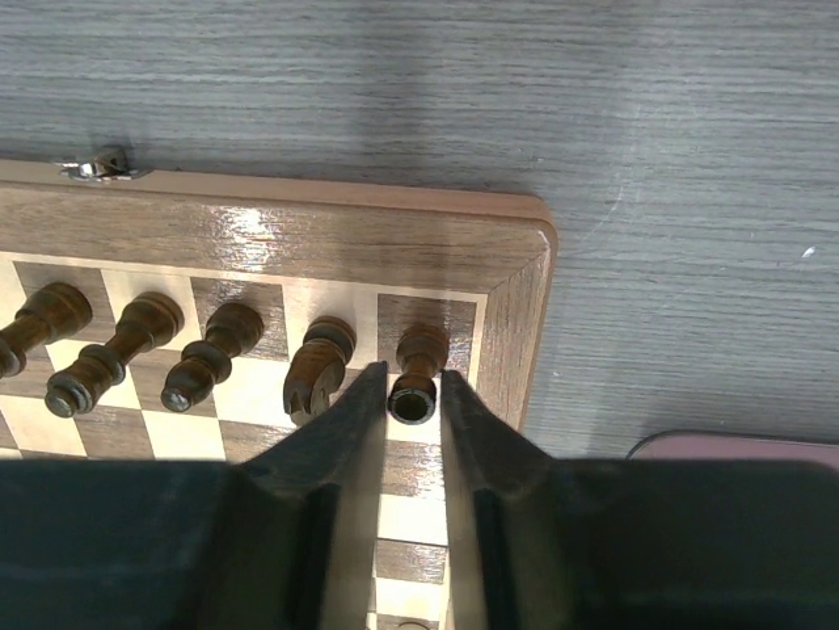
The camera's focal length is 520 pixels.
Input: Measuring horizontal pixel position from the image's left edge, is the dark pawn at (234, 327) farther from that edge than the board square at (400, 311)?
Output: No.
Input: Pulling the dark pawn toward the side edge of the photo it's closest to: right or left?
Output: Left.
